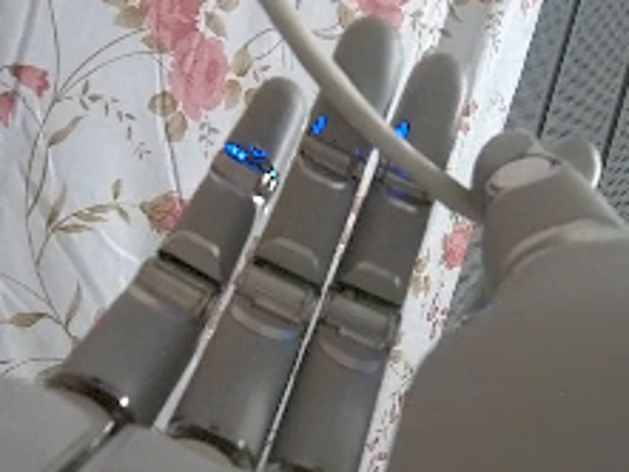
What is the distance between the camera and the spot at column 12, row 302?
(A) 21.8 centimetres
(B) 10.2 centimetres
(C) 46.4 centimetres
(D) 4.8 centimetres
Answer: (C) 46.4 centimetres
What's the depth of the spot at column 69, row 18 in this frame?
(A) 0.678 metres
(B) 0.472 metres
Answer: (B) 0.472 metres
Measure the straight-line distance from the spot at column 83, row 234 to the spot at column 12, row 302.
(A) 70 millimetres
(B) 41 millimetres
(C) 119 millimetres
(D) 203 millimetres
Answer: (A) 70 millimetres
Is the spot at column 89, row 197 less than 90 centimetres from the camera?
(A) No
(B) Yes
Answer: (B) Yes
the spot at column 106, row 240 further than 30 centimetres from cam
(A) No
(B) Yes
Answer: (B) Yes
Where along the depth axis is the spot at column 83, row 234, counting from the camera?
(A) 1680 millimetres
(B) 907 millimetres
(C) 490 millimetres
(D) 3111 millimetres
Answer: (C) 490 millimetres
